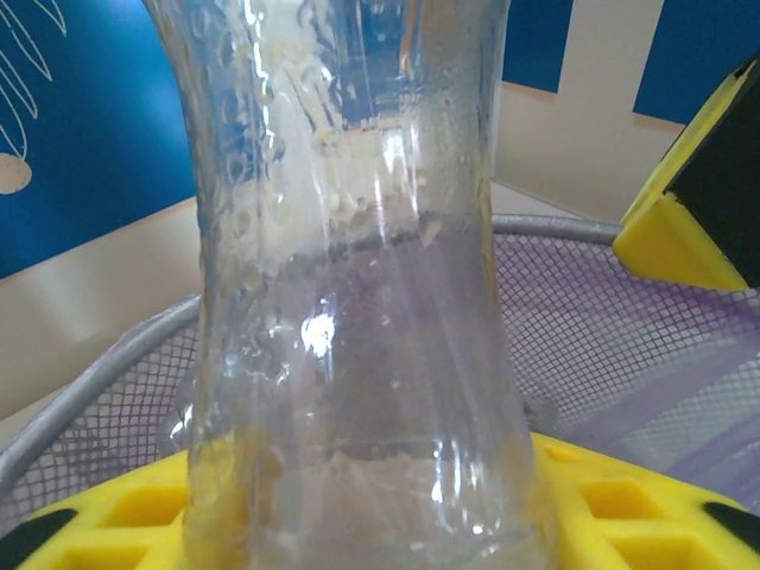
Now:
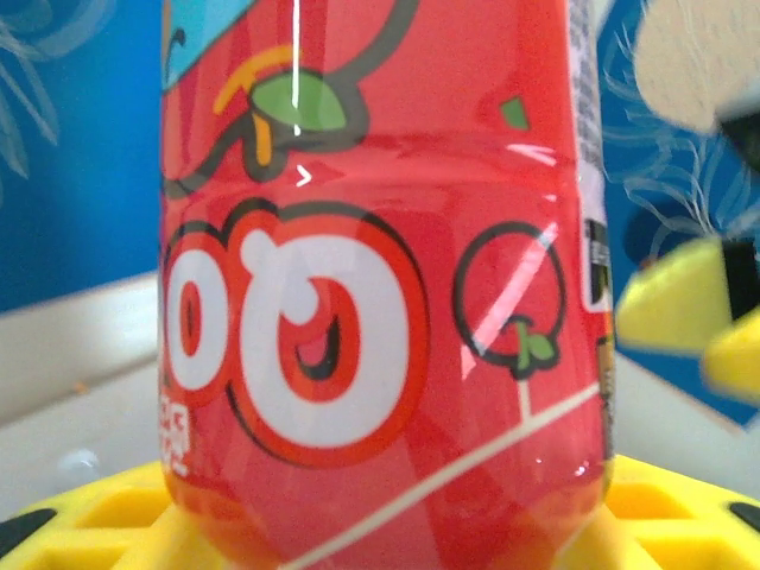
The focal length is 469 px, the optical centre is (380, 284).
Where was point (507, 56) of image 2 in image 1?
out of view
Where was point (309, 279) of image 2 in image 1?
out of view
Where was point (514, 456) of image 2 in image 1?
moved
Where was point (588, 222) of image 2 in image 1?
out of view
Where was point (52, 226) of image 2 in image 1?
[105, 136]
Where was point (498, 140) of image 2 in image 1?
out of view
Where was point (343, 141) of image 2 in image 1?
out of view
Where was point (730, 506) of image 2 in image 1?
on the gripper
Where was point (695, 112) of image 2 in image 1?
out of view
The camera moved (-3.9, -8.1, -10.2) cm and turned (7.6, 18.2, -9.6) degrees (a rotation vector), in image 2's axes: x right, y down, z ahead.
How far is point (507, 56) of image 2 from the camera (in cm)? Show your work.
Match in image 1: out of view, so can't triangulate
Depth by eye ~ 6.4 cm
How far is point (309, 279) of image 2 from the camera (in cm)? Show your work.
Match in image 1: out of view, so can't triangulate
Depth by eye ~ 6.0 cm
